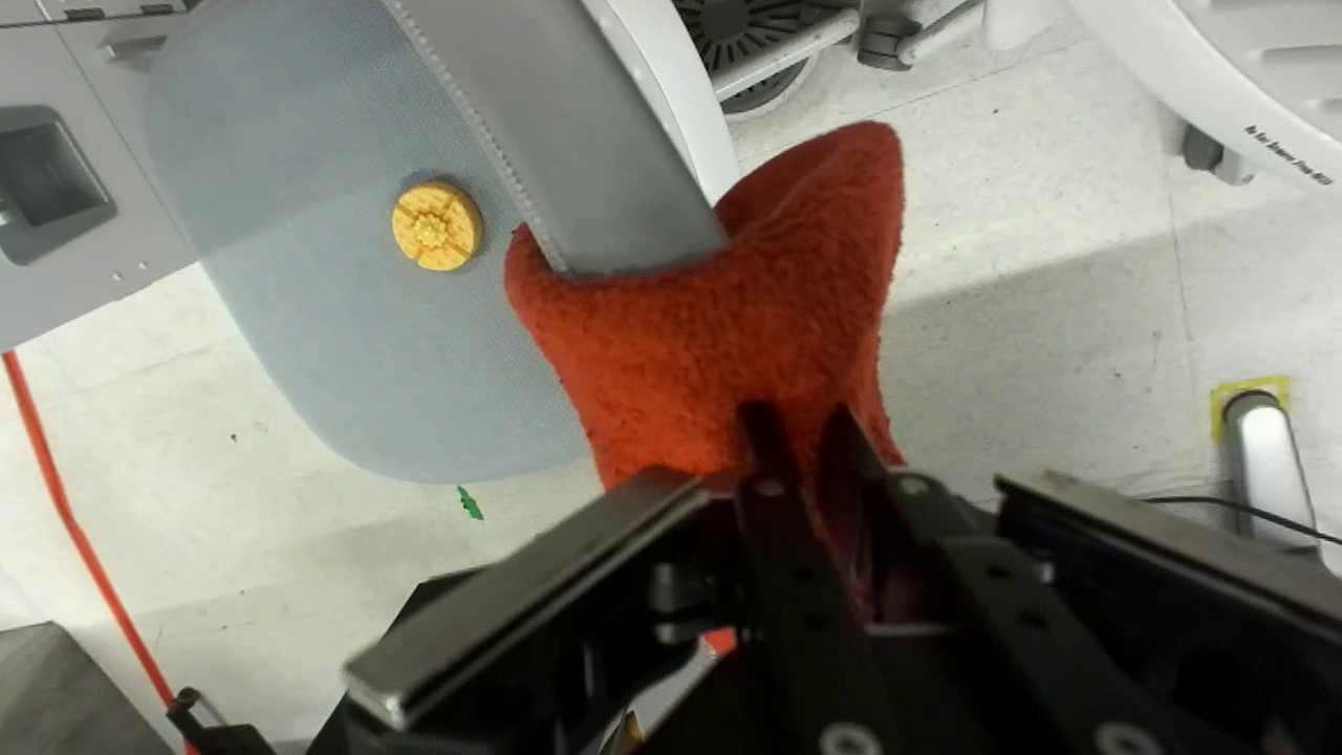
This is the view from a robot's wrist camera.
Which side of the yellow disc do I nudge, right or left, so it ends up farther from the middle of the image? Right
Should the camera swing right or left to carry the yellow disc away from the centre of the view? Right
